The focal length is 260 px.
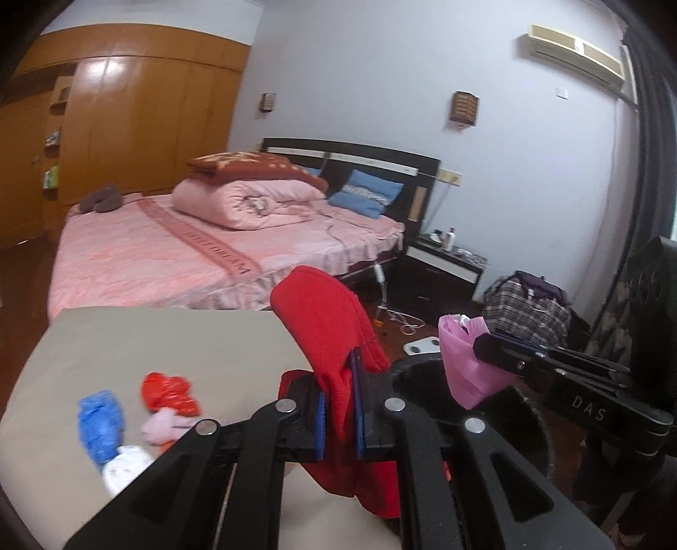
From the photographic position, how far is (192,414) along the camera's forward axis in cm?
24.2

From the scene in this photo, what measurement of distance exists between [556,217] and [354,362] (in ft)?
6.271

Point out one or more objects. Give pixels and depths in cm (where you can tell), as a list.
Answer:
- grey table (169,339): 36.0 cm
- black trash bin (427,372): 41.7 cm
- bed (169,249): 78.4 cm
- pink mesh pouch (465,364)
- red glove (328,325): 11.2 cm

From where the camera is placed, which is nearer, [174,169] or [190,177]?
[190,177]

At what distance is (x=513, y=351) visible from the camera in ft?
0.432

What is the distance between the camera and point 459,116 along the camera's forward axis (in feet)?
4.467

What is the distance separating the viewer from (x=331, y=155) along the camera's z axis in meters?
2.034

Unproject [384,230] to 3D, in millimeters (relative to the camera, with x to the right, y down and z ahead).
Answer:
(287, -361, 1587)

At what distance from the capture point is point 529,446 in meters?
0.287

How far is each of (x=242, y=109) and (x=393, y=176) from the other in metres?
2.351

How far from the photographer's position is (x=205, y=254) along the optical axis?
814 mm

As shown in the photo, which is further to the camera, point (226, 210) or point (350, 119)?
point (350, 119)

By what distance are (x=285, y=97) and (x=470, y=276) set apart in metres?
2.527

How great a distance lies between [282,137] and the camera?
7.691 ft

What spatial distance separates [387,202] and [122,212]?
5.750 ft

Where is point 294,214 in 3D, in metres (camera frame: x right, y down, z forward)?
(-0.239, -0.399, 1.348)

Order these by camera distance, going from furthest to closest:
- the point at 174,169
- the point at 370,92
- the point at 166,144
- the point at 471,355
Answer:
the point at 174,169 → the point at 166,144 → the point at 370,92 → the point at 471,355

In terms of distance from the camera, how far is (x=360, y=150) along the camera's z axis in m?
1.878
